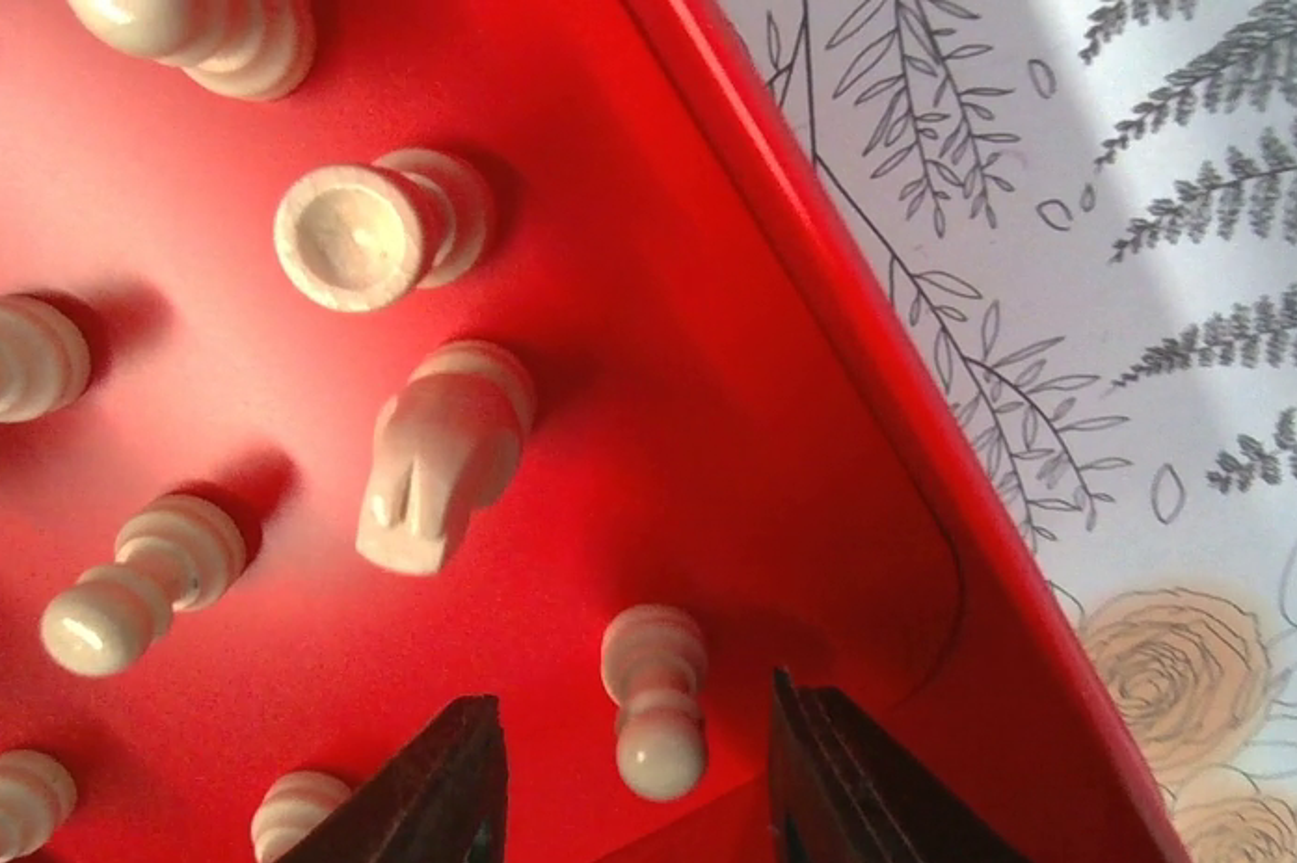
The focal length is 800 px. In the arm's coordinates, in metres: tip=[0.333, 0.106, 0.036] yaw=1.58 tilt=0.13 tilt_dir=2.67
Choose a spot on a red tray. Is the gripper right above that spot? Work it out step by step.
Red tray: pixel (752, 488)
Spot straight below the gripper: (653, 732)
Gap right in the image ≈ 0.015 m
Gap up in the image ≈ 0.022 m
Image right, in the arm's axes = (cos(yaw), sin(yaw)) = (cos(1.58), sin(1.58)) = (-0.009, 1.000)
Image up, in the arm's axes = (-sin(yaw), cos(yaw)) = (-1.000, -0.009)
Move = gap right × image right + gap up × image up = 0.015 × (-0.009, 1.000) + 0.022 × (-1.000, -0.009) = (-0.022, 0.015) m
New position = tip + move = (0.333, 0.106) + (-0.022, 0.015) = (0.311, 0.121) m
Length of the move = √((-0.022)² + 0.015²) = 0.027 m
Lined up (within 0.02 m)? 0.027 ≥ 0.02, so no
